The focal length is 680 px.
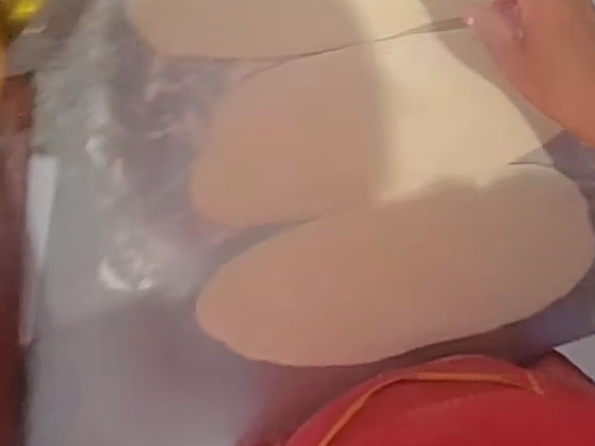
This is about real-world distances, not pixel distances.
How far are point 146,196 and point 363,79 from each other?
208mm

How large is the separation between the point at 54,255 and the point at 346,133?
0.265 meters

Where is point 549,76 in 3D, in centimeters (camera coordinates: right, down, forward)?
(15.6, -9.1, 39.7)

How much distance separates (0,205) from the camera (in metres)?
0.572

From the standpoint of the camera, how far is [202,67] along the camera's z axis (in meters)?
0.586

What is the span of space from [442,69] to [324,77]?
104 millimetres

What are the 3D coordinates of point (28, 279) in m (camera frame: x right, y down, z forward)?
(-0.219, 0.042, 0.595)

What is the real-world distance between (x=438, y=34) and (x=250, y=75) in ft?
0.547

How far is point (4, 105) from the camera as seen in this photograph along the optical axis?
1.842 feet

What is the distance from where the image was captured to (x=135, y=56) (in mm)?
583

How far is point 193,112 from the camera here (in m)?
0.590

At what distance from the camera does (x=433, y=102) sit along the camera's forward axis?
56.6 centimetres

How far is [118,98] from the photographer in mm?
586

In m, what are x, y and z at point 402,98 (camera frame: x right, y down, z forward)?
(0.090, -0.107, 0.563)

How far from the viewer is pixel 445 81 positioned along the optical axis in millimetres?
567

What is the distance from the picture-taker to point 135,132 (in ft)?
1.933

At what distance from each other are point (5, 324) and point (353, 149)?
31.2 cm

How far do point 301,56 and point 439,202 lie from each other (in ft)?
0.555
